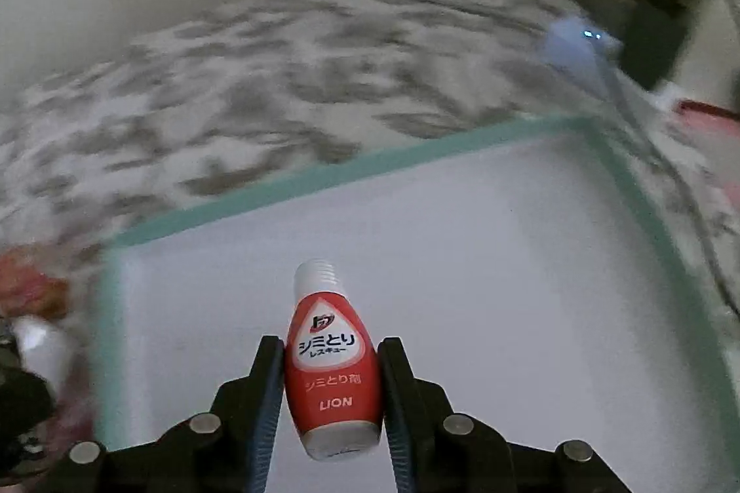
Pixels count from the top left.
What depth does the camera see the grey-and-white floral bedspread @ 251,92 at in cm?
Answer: 29.3
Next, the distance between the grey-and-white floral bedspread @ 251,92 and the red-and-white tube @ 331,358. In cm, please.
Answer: 24.5
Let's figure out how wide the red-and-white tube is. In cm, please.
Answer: 2.5
